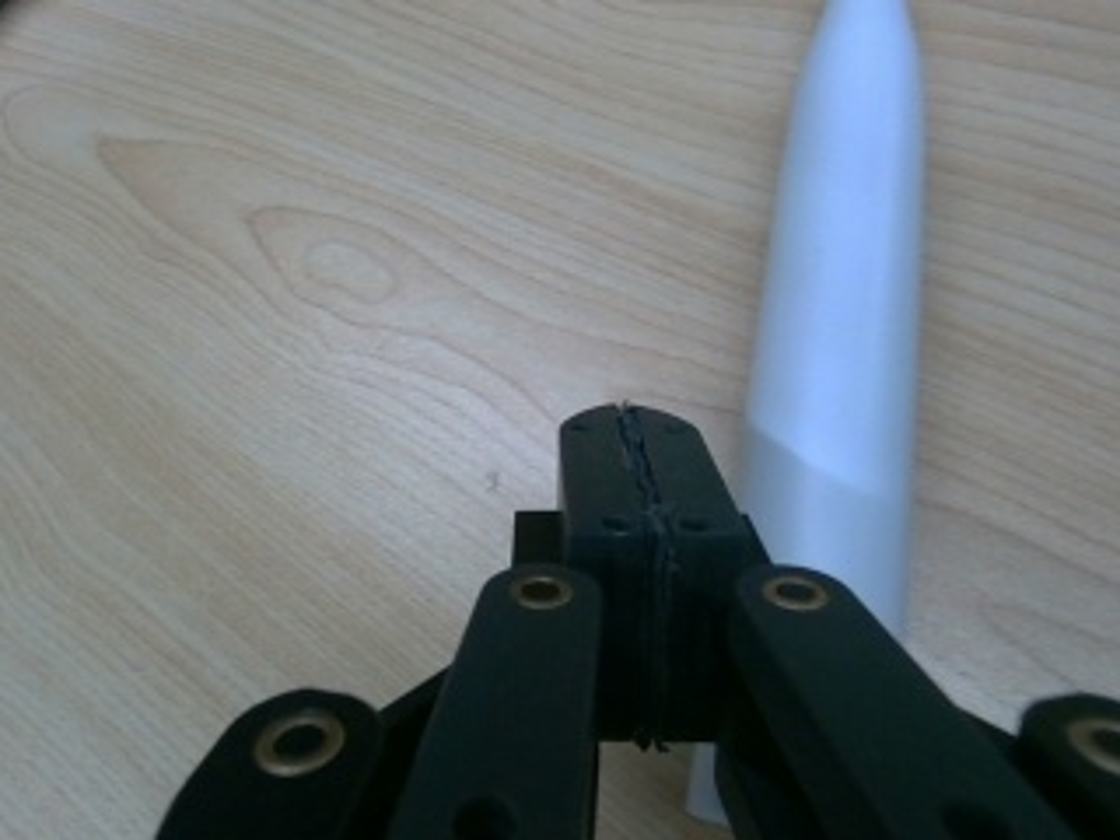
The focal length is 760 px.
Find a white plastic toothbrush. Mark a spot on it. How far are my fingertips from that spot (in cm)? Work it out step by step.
Where the fingertips would meet: at (618, 464), depth ≈ 11.2 cm
White plastic toothbrush: at (841, 299), depth ≈ 12.8 cm
Ahead = object depth - fingertip depth = 12.8 - 11.2 = 1.6 cm
Right of the fingertips ≈ 3.9 cm
Down from the fingertips ≈ -2.7 cm
Total distance = sqrt(ahead^2 + right^2 + down^2) = sqrt(1.6^2 + 3.9^2 + (-2.7)^2) = 5.0 cm
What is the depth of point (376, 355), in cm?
15.3
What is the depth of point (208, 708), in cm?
12.9
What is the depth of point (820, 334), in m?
0.126
